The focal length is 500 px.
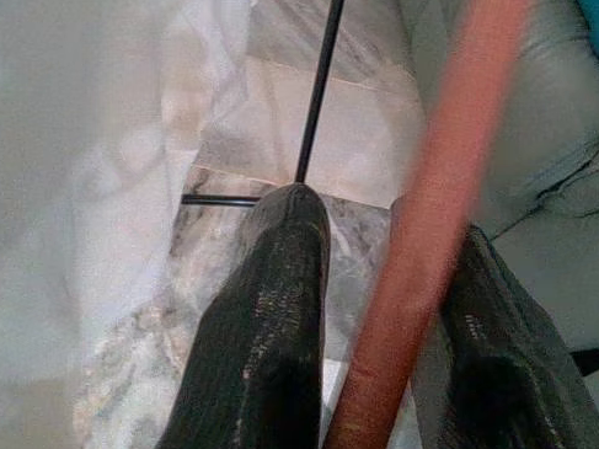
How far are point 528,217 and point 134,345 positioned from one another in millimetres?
586

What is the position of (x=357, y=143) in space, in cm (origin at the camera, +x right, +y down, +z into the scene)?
(11.5, -16.1, 98.1)

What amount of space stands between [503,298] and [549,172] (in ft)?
1.986

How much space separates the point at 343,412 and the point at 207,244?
0.781 m

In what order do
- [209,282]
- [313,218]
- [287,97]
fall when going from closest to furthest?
[313,218] < [209,282] < [287,97]

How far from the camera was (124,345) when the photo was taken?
2.421 ft

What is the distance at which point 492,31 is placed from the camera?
68 millimetres

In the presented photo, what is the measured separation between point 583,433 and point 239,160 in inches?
34.57

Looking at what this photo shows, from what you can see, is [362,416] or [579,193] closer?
[362,416]

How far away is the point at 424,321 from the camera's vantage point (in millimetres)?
66

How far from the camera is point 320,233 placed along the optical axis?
80 millimetres

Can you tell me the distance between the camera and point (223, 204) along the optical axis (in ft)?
2.831

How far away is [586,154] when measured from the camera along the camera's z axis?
1.821 ft

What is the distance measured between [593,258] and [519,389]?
0.606m

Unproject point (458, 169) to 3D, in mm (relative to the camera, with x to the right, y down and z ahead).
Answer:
(21, -7, 65)

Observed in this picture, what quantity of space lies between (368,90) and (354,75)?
46 millimetres

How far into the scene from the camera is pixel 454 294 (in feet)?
0.219

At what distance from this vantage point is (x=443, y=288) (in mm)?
67

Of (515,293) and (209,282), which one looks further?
(209,282)

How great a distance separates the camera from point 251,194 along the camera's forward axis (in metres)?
0.891

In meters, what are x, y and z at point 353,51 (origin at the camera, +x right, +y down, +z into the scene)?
(0.121, -0.387, 1.092)

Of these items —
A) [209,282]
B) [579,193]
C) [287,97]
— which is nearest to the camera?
[579,193]

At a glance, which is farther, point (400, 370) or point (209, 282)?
point (209, 282)
